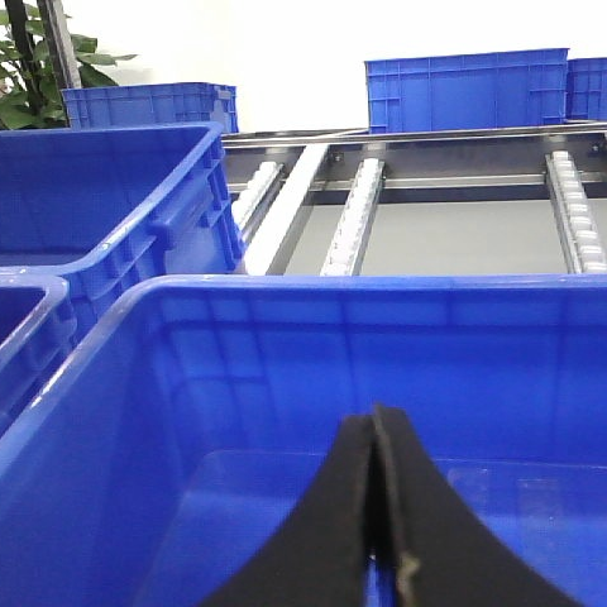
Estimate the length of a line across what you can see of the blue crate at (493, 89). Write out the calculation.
Real span ≈ 37.9 cm
Opposite edges: (369, 98), (565, 85)
Apparent span = √((565 − 369)² + (98 − 85)²) = 196 px
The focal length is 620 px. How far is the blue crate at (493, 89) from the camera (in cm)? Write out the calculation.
Depth = focal length × real span / apparent span = 620 × 37.9 / 196 = 119.9 cm
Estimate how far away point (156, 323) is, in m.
0.410
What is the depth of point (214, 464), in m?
0.472
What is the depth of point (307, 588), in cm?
6.4
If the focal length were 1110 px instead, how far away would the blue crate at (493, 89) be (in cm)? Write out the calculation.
Depth = focal length × real span / apparent span = 1110 × 37.9 / 196 = 214.6 cm
